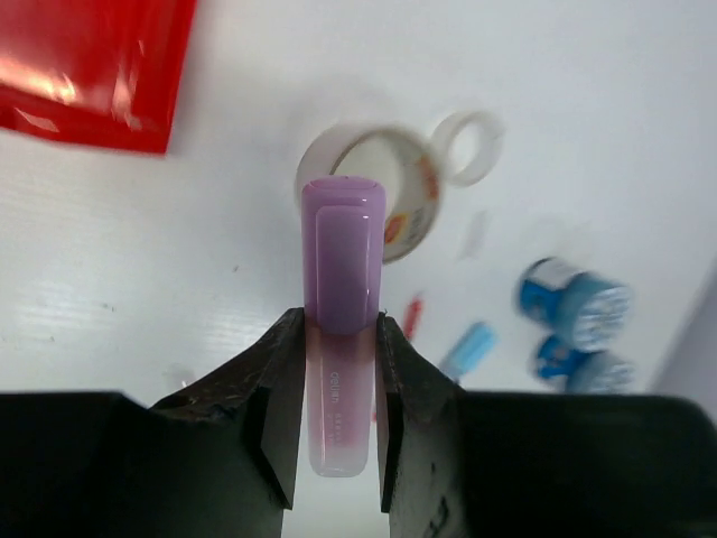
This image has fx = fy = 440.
Input: How far is it from the spot at pixel (78, 61) over to the spot at pixel (76, 141)? Report lengths in cm. A rough figure will do.
Output: 6 cm
Input: depth of the spot at pixel (187, 128)
Report lengths in cm. A rough figure will do.
Output: 26 cm
Input: Which is closest to the camera between the spot at pixel (434, 79) and the spot at pixel (707, 237)?
Output: The spot at pixel (434, 79)
Input: I'm trying to figure out if the spot at pixel (215, 237) or the spot at pixel (76, 141) is closer to the camera. Which?
Output: The spot at pixel (76, 141)
